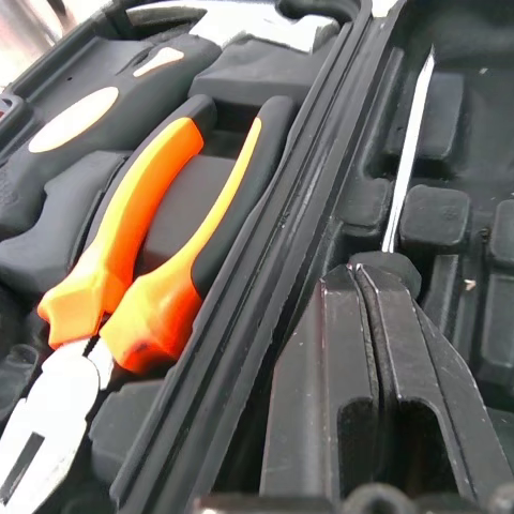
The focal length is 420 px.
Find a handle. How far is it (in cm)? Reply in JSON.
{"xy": [146, 334], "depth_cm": 9.8}
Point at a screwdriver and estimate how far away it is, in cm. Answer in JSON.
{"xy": [151, 311], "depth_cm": 10.1}
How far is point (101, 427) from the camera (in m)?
0.09
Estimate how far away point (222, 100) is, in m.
0.15
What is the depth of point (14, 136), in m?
0.16
